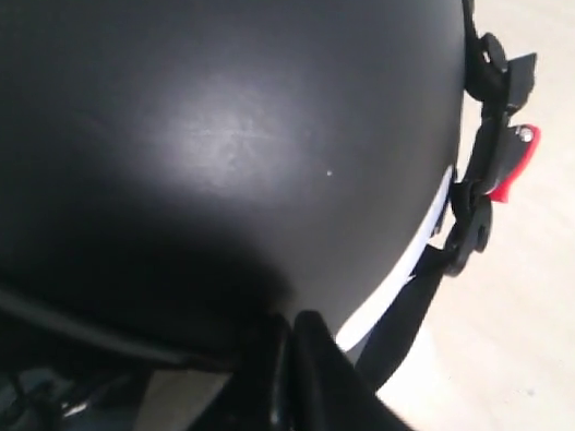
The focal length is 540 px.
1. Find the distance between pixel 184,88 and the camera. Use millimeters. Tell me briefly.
Somewhere near 96 millimetres.
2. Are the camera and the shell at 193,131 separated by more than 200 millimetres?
nope
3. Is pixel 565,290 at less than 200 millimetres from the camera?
nope
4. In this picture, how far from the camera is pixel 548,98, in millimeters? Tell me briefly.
Somewhere near 492 millimetres.
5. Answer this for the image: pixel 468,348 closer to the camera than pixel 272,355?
nope
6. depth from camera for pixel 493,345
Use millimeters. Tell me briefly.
Its depth is about 408 millimetres.
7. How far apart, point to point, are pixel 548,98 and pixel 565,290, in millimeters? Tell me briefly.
The distance is about 184 millimetres.
